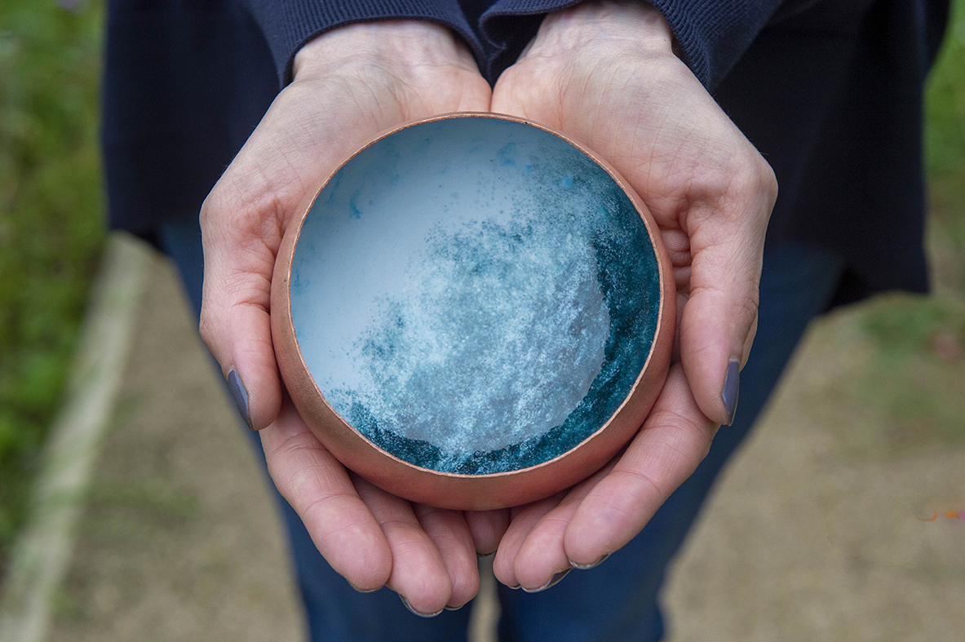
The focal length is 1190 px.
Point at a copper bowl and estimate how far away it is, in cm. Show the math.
Position in the image: (474, 313)
Endpoints: (272, 313), (674, 313)
Size in the image = 674 − 272 = 402 px
Physical size ≈ 12.5 cm
Depth = focal length × physical size / size in the image = 1190 × 12.5 / 402 = 37.0 cm
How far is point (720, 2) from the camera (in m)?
0.36
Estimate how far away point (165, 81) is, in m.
0.44
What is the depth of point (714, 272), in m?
0.34
